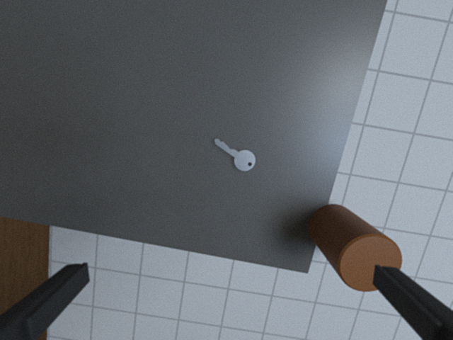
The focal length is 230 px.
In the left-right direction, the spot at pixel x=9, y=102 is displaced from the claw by 213 millimetres left.
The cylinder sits 125 millimetres from the gripper's fingertips.
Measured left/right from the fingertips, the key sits 9 millimetres right.
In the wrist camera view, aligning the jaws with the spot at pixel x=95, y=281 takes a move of 150 millimetres left and 118 millimetres down.
